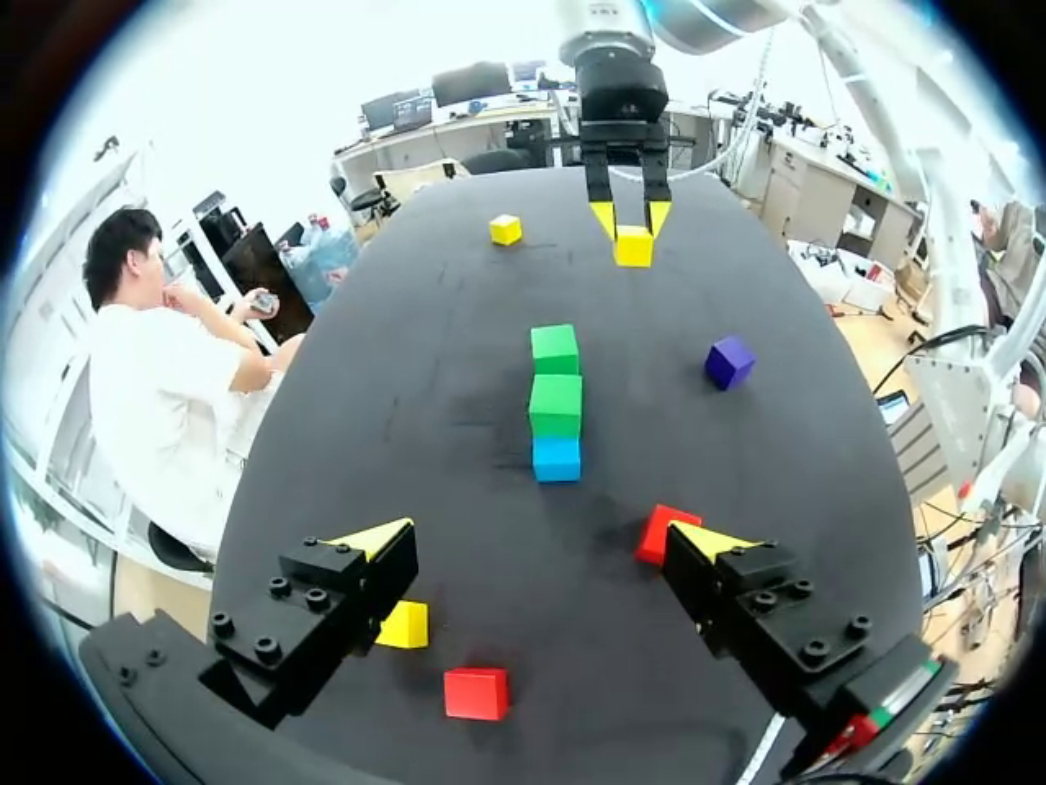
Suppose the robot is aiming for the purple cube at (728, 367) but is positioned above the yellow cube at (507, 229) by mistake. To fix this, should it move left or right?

right

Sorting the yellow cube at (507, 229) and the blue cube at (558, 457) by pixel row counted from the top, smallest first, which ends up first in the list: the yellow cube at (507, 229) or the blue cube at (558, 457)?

the yellow cube

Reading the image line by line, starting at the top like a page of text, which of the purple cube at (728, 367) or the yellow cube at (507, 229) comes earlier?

the yellow cube

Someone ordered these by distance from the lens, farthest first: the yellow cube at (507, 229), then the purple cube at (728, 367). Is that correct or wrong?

correct

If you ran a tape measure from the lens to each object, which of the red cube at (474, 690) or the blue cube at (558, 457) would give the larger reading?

the blue cube

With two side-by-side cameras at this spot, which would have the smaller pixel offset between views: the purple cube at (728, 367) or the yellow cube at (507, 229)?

the yellow cube

